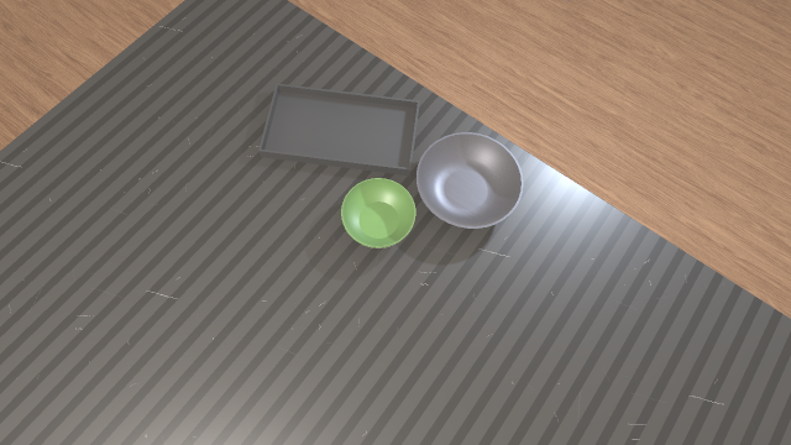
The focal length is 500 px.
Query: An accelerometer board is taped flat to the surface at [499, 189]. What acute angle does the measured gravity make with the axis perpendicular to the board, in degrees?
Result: 36
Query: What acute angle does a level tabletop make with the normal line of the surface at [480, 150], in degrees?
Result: 41
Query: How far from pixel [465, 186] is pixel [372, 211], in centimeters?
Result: 15
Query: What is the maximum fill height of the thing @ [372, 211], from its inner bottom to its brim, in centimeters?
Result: 3
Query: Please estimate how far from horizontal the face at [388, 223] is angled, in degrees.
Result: 0
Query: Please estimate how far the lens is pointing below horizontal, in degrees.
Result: 68
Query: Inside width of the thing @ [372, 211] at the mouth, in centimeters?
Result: 10
